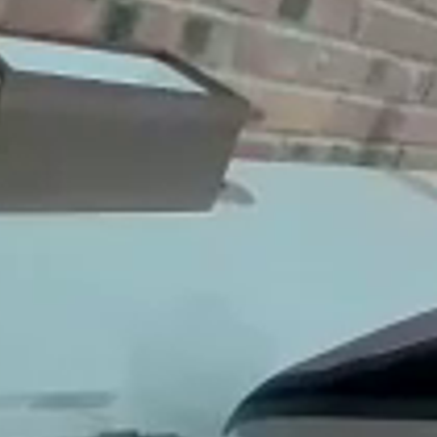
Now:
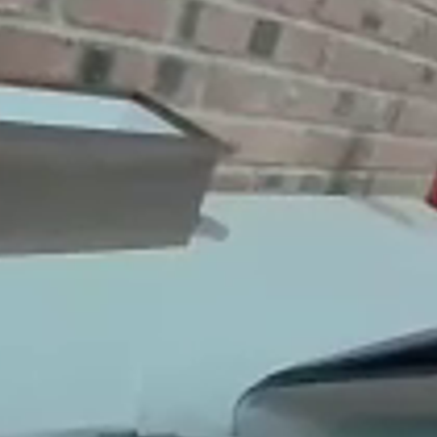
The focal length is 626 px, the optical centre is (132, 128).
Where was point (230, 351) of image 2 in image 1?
[251, 323]
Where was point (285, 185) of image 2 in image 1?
[312, 154]
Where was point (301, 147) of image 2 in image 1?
[330, 116]
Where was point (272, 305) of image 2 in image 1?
[297, 275]
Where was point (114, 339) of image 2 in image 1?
[131, 302]
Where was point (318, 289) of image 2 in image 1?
[345, 260]
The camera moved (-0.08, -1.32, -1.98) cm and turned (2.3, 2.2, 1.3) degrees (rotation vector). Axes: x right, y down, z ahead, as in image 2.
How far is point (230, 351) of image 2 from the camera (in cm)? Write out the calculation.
Same point in image 1: (251, 323)
Lens distortion: too large to triangulate
Depth by eye ≈ 38.7 cm
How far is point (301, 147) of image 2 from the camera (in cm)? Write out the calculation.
Same point in image 1: (330, 116)
Lens distortion: too large to triangulate
Depth by eye ≈ 74.5 cm
